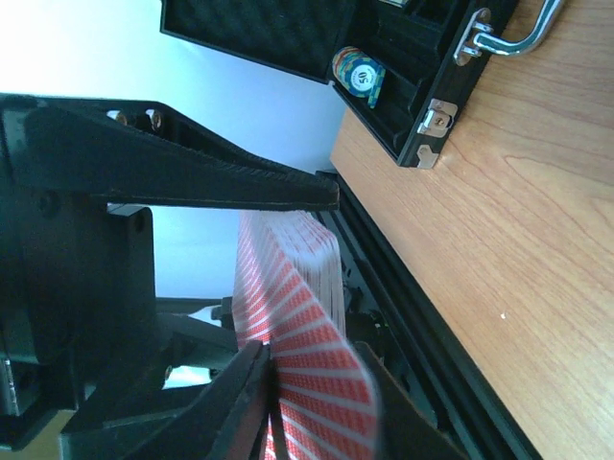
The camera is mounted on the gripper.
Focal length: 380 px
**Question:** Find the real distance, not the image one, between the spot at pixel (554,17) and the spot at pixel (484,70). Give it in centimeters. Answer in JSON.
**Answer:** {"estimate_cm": 5.5}

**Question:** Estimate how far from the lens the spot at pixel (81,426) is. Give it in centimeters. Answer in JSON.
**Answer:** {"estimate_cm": 10.9}

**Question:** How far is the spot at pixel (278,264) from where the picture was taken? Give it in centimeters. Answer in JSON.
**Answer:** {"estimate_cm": 9.7}

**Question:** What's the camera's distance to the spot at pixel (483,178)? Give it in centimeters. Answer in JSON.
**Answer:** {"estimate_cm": 26.2}

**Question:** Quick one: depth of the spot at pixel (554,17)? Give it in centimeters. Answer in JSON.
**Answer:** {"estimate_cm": 21.6}

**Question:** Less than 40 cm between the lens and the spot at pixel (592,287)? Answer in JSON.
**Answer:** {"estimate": true}

